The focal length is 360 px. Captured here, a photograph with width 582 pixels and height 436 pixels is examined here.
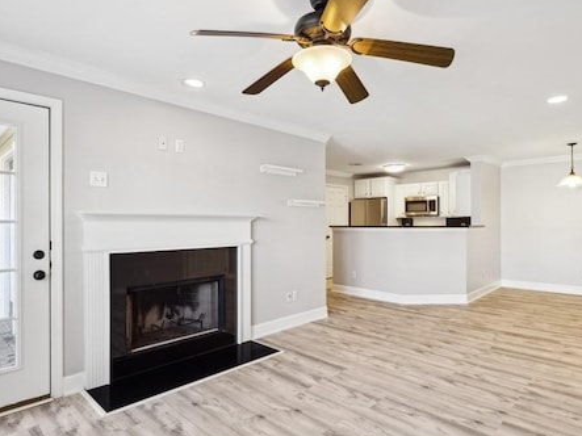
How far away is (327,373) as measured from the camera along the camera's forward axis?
2.94 meters

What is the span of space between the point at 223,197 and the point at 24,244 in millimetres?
1637

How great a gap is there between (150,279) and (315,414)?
1798 millimetres

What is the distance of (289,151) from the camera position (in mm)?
4279

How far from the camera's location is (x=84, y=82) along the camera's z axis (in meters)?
2.83

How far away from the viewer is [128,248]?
9.81 feet

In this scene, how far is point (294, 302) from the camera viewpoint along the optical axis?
4.31 metres

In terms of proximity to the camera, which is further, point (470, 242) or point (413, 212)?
point (413, 212)

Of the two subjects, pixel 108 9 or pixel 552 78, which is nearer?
pixel 108 9

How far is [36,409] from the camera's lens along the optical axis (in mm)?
2493

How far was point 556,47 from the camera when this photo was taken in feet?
7.48

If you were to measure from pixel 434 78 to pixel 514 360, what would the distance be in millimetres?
2570

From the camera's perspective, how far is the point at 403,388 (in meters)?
2.64

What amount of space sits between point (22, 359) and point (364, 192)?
667 cm

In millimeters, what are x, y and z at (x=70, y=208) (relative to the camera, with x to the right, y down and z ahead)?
(-1615, -69, 2752)

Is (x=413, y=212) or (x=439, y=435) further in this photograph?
(x=413, y=212)

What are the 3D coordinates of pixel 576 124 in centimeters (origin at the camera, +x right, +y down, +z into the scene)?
(331, -109, 397)

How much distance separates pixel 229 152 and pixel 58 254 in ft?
5.67

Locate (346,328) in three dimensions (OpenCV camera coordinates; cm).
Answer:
(66, 131, 415)

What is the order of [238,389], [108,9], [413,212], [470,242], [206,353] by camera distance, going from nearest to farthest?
[108,9], [238,389], [206,353], [470,242], [413,212]

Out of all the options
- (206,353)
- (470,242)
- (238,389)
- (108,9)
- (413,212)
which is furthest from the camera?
(413,212)

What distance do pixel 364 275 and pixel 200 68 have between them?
425cm

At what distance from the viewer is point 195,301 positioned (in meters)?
3.71
